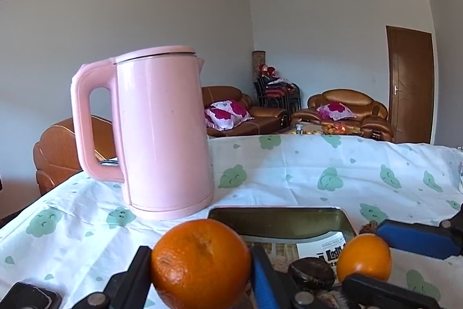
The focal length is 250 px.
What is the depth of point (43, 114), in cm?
184.4
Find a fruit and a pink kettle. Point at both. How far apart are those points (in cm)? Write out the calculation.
Fruit: at (201, 263), depth ≈ 9.6 cm
Pink kettle: at (163, 167), depth ≈ 31.7 cm
Offset in the image plane ≈ 7.6 cm
Depth offset = 31.7 − 9.6 = 22.1 cm
Total distance = √(offset in the image plane² + depth offset²) = √(7.6² + 22.1²) = 23.4 cm
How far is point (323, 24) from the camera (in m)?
3.177
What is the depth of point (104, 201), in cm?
38.5
